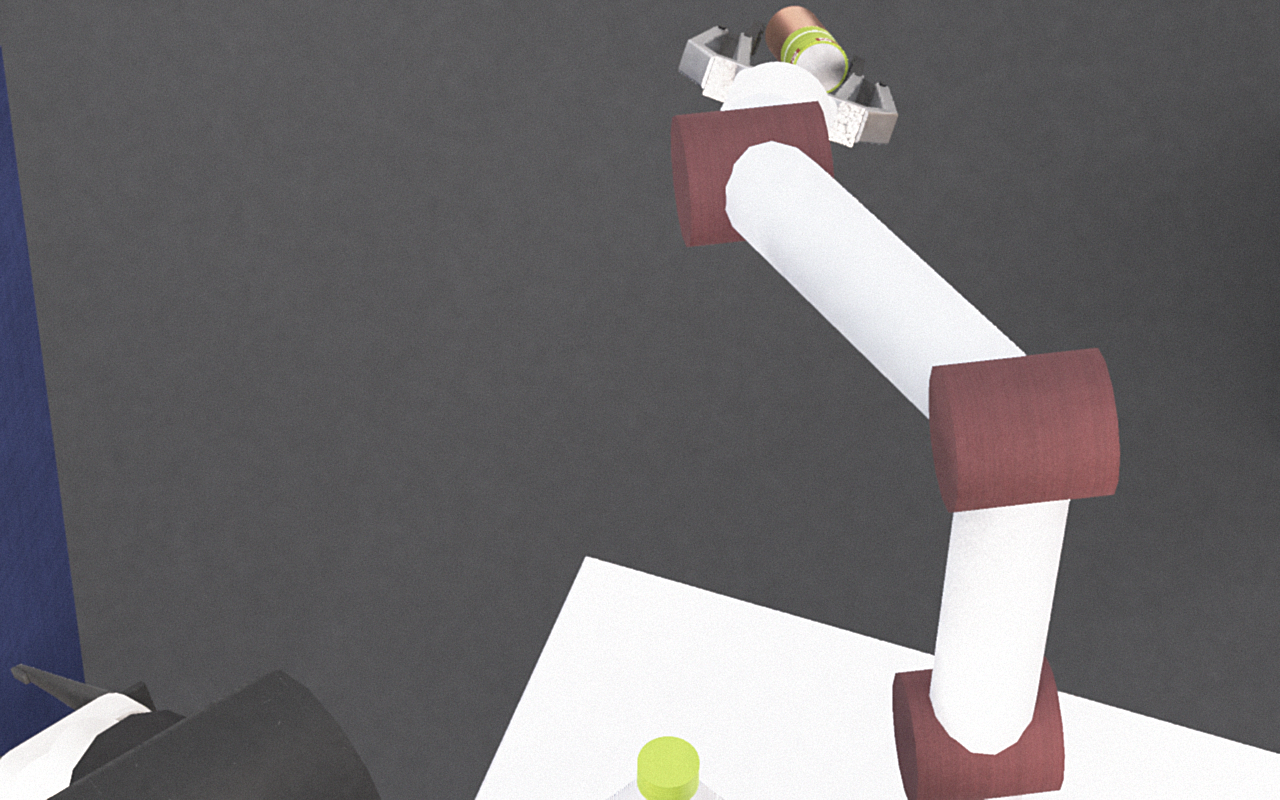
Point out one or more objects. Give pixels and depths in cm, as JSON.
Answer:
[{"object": "battery", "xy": [806, 46], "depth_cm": 275.6}]

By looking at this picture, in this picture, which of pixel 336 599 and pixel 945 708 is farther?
pixel 336 599

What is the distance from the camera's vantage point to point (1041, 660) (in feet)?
7.786

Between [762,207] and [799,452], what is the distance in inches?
54.24

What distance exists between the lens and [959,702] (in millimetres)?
2386

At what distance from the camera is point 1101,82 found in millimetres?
4072

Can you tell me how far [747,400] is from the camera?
151.45 inches

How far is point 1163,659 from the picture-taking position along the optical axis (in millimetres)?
3688

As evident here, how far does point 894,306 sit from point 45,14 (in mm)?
1924

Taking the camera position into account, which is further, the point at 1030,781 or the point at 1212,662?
the point at 1212,662

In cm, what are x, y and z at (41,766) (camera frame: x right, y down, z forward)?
(-27.4, 16.8, 221.7)

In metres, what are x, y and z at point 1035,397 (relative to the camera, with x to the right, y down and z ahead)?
(0.180, -0.001, 2.202)

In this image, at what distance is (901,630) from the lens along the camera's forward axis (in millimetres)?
3703

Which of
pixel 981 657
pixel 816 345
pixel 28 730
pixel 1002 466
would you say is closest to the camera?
pixel 1002 466

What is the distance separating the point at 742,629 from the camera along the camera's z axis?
273.2cm

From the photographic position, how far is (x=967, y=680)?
2.367m

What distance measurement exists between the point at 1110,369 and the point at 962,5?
1.367 feet

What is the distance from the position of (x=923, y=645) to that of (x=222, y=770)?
1659 millimetres
